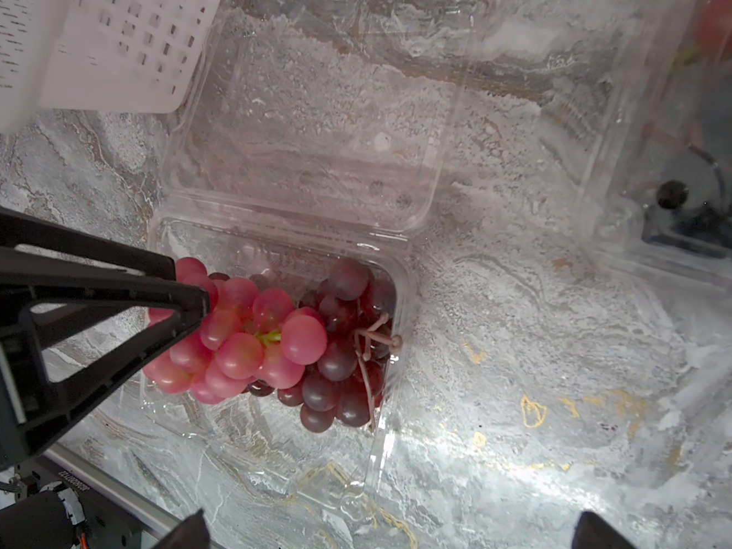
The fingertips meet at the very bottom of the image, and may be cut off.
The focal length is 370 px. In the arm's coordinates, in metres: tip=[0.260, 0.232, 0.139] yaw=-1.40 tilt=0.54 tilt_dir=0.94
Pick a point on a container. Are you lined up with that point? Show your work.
Container: at (302, 166)
Going straight down, the gripper lands at: (472, 400)
Error right in the image ≈ -0.112 m
Error up in the image ≈ 0.133 m
Image right, in the arm's axes = (cos(yaw), sin(yaw)) = (cos(-1.40), sin(-1.40)) = (0.170, -0.985)
Image up, in the arm's axes = (-sin(yaw), cos(yaw)) = (0.985, 0.170)
Move = error right * image right + error up * image up = -0.112 * (0.170, -0.985) + 0.133 * (0.985, 0.170) = (0.112, 0.133) m
New position = tip + move = (0.260, 0.232) + (0.112, 0.133) = (0.372, 0.365) m
Distance to move = sqrt(0.112^2 + 0.133^2) = 0.174 m
Lined up (within 0.02 m)? 0.174 >= 0.02, so no
